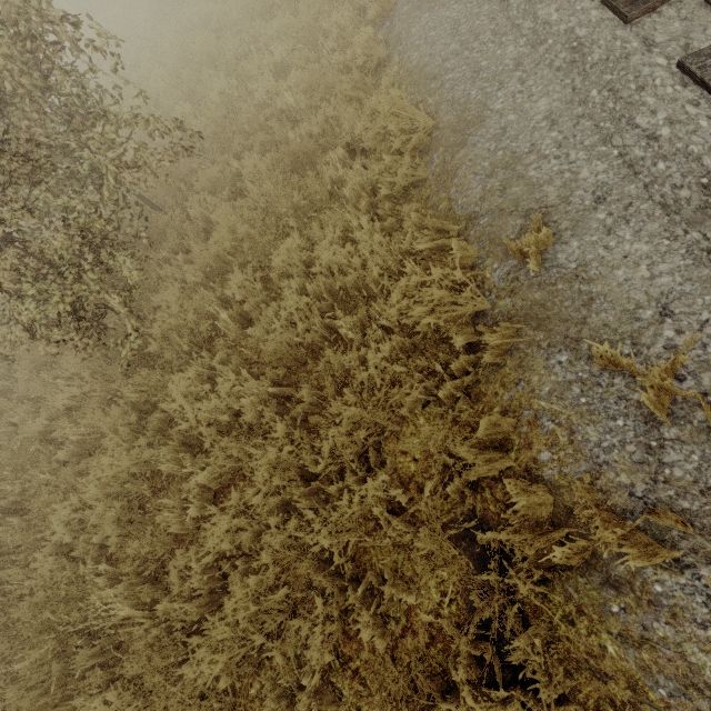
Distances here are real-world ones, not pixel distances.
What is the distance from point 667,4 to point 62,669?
7.50 meters

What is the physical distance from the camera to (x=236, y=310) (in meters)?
4.25

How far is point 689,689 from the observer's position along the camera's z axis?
1.64 metres

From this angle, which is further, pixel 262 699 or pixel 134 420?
pixel 134 420

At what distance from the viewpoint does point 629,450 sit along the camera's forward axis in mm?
2023

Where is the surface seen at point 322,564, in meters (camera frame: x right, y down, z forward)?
(-0.25, 1.62, 2.76)

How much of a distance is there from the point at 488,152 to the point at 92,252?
490 centimetres

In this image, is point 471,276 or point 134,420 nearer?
point 471,276

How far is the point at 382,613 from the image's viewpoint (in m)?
2.62

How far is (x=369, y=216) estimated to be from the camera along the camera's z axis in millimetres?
4016

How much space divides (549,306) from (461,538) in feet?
5.91

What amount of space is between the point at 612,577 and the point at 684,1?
436cm

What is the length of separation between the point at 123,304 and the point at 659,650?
501 cm

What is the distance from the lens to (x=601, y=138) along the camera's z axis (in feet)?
9.36

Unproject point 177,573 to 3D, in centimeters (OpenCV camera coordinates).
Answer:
(-157, 192, 312)

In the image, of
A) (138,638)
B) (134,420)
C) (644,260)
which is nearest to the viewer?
(644,260)

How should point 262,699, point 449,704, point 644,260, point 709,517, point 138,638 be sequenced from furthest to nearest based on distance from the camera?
1. point 138,638
2. point 262,699
3. point 644,260
4. point 449,704
5. point 709,517

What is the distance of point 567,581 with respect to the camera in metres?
2.15

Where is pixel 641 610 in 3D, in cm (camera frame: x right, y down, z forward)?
(146, 130, 182)

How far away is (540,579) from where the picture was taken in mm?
2289

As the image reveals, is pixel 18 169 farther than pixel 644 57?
Yes

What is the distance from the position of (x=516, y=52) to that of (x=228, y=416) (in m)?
4.73

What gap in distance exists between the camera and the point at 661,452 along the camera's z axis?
1945 mm
